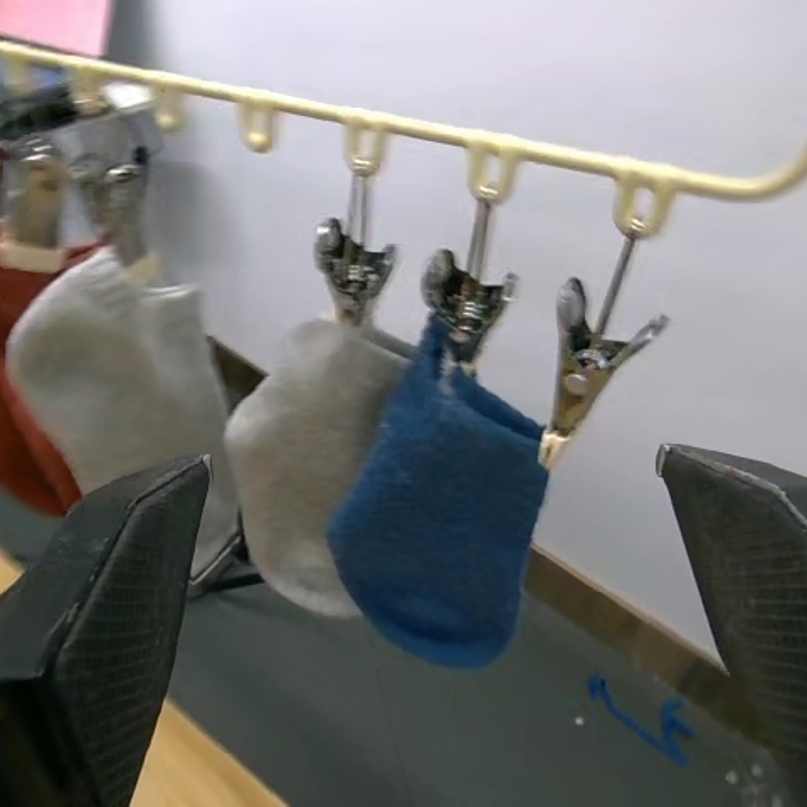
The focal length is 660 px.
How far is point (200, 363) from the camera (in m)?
0.344
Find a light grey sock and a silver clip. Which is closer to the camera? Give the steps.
Light grey sock: pixel (300, 436), depth ≈ 31.3 cm
Silver clip: pixel (468, 306), depth ≈ 25.6 cm
Depths: 25.6 < 31.3
Answer: silver clip
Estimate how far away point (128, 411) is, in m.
0.316
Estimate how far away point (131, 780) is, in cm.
7.4
